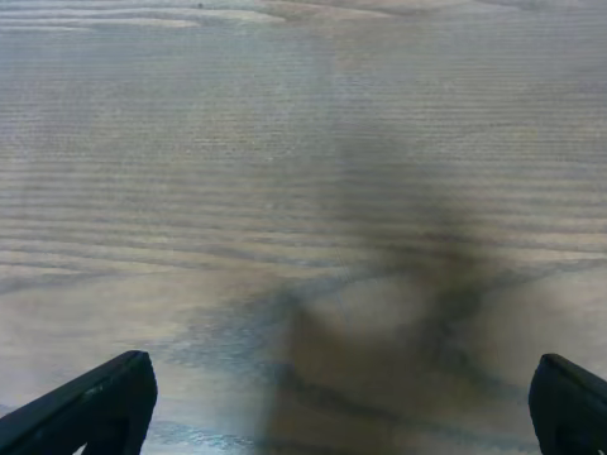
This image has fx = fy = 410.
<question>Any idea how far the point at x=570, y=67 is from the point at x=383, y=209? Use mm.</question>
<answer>about 153 mm</answer>
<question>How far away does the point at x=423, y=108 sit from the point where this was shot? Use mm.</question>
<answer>about 236 mm</answer>
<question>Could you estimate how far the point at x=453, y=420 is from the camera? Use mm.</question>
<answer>about 165 mm</answer>
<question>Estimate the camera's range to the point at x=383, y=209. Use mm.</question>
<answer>about 211 mm</answer>
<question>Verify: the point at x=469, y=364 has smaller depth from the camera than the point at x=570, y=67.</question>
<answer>yep</answer>
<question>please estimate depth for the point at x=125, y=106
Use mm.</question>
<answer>about 262 mm</answer>
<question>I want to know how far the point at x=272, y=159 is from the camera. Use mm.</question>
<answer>about 232 mm</answer>
